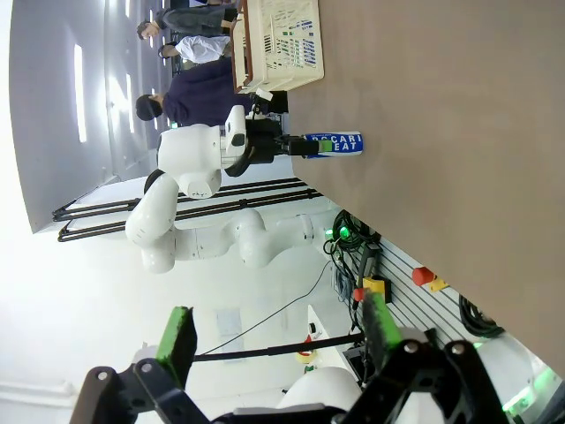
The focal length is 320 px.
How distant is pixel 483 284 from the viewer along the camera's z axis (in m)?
0.365

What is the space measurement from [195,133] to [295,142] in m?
0.194

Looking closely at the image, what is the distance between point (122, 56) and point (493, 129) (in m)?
5.152

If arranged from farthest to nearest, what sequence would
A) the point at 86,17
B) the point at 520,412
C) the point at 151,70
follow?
the point at 151,70 → the point at 86,17 → the point at 520,412

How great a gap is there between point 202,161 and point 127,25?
5231 millimetres

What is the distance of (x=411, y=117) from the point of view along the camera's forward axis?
480 mm

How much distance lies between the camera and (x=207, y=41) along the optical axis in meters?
3.121

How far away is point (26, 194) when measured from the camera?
1.826 metres

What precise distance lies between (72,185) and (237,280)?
190.5cm

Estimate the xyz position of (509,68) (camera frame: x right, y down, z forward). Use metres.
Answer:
(0.260, -0.171, 0.266)

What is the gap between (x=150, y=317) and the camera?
2.096 m

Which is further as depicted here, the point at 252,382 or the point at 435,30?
the point at 252,382

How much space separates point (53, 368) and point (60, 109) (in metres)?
2.347

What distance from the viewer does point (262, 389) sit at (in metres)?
2.426

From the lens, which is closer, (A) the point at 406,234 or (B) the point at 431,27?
(B) the point at 431,27

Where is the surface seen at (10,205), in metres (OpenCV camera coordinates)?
(-1.986, -0.096, 1.721)

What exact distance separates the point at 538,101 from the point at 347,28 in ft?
1.645

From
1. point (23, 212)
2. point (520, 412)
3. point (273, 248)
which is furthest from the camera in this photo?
point (23, 212)

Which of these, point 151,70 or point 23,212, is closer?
point 23,212

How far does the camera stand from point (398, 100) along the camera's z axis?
0.504 metres

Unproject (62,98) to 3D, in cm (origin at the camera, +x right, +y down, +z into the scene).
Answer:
(-208.7, -114.1, 236.9)

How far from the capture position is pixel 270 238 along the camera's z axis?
41.39 inches

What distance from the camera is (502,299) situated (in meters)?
0.329
